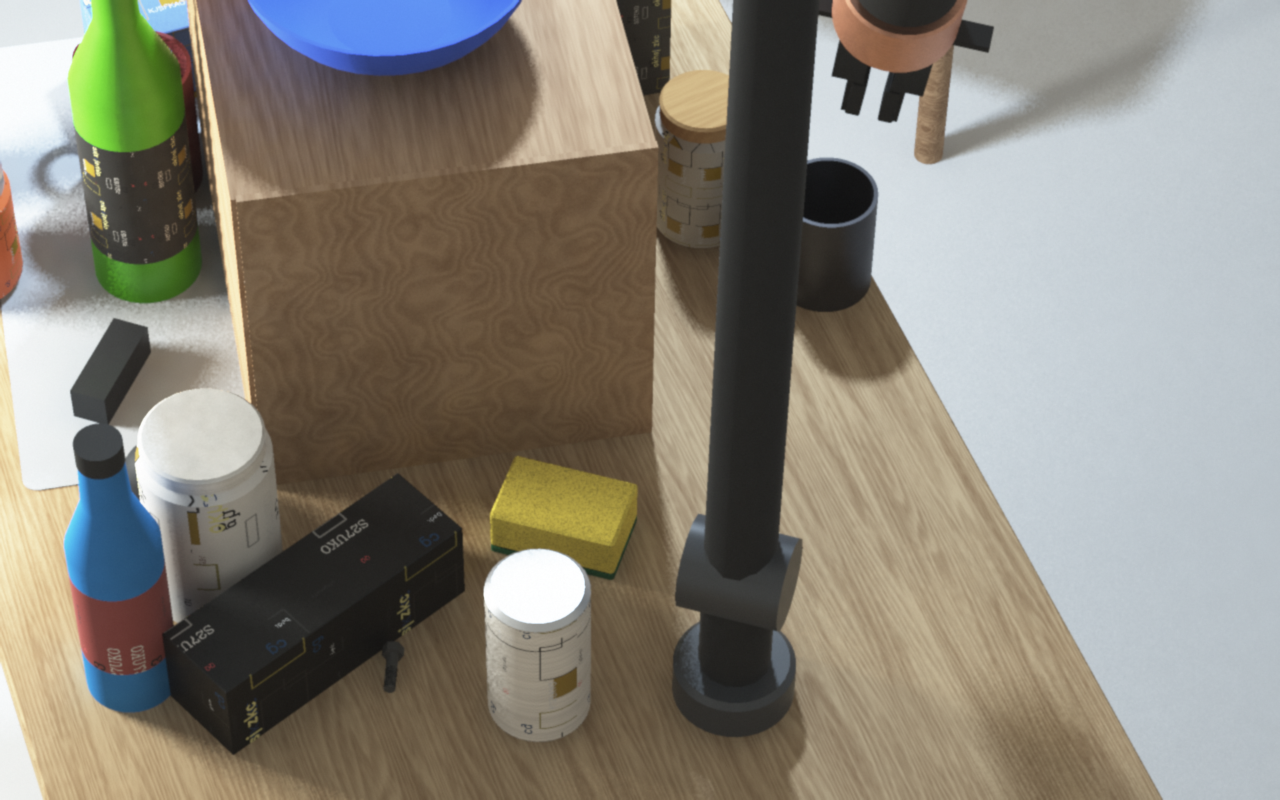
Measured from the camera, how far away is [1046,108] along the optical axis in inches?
140.93

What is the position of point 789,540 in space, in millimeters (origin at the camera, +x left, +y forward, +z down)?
(-92, 2246, 87)

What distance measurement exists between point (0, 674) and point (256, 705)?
0.862 m

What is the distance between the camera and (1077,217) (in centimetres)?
348.1

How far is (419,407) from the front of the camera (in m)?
2.433

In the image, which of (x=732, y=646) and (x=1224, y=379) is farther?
(x=1224, y=379)

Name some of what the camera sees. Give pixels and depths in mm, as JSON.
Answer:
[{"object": "jar", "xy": [691, 157], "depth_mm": 2541}, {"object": "mug", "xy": [836, 235], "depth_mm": 2518}]

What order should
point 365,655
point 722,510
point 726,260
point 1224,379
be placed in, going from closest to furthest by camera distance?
point 726,260, point 722,510, point 365,655, point 1224,379

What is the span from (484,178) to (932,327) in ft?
3.816

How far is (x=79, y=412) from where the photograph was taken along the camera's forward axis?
249.7 centimetres

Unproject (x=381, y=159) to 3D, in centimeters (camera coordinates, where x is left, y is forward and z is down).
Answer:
(16.2, 228.4, -15.1)

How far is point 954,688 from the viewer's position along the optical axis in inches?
92.86

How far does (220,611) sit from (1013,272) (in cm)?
130.7

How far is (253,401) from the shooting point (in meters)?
2.401

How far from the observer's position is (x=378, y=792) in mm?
2299

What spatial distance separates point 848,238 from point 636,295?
0.202 metres

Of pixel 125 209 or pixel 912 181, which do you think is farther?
pixel 912 181

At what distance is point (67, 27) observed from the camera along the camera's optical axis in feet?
11.942
